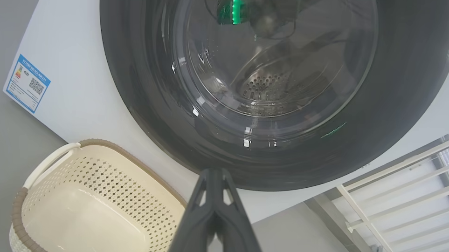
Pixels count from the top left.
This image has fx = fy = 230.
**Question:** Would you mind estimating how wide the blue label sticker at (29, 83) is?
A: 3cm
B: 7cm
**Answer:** B

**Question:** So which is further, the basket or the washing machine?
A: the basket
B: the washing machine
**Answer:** A

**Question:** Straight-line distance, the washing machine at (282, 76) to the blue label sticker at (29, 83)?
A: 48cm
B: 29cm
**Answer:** A

